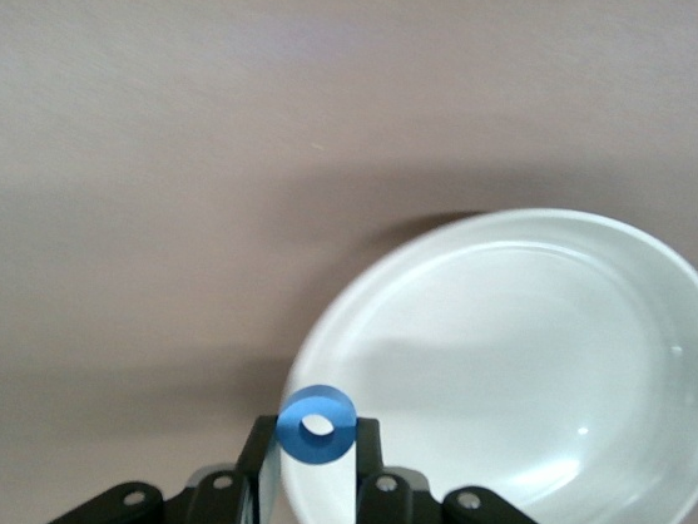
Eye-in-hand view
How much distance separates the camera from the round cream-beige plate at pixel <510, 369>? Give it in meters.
0.220 meters
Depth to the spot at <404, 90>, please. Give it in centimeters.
19.2 centimeters
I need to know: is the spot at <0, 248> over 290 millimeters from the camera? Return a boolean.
False
